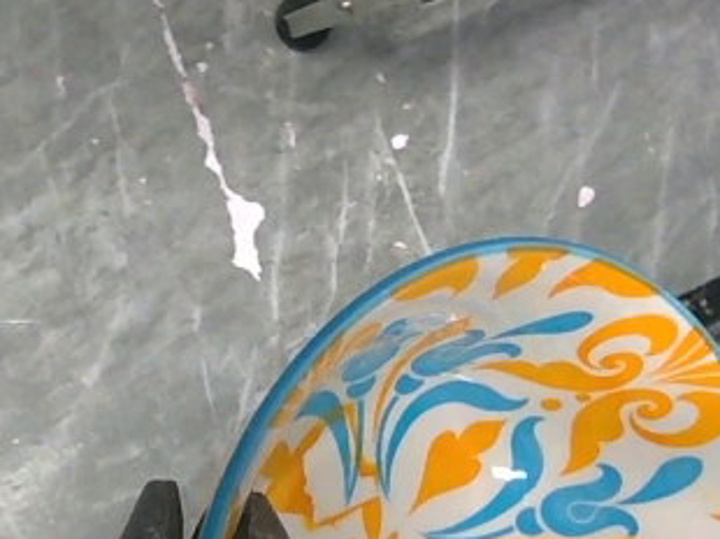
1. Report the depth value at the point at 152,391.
approx. 38.8 cm
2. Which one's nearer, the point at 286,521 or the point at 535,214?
the point at 286,521
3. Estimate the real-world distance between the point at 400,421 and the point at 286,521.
approx. 3.1 cm
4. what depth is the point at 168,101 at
approx. 37.6 cm
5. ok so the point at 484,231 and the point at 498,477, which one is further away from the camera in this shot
the point at 484,231
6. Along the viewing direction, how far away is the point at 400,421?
approx. 18.1 cm
